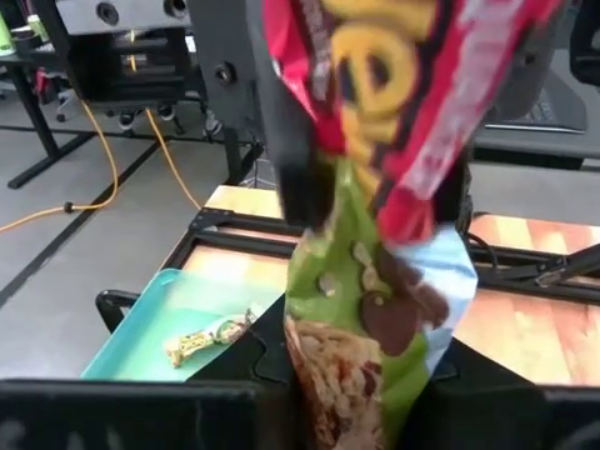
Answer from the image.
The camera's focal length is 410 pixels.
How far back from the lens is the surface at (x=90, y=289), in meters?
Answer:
1.832m.
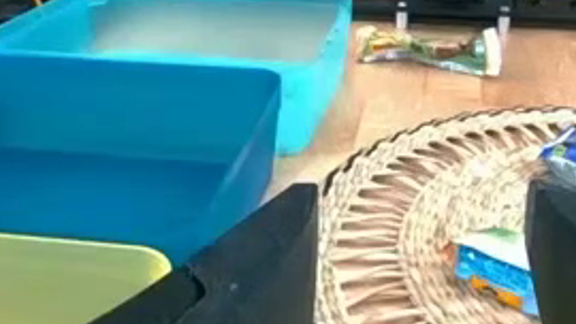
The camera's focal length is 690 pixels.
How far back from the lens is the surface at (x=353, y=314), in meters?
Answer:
0.339m.
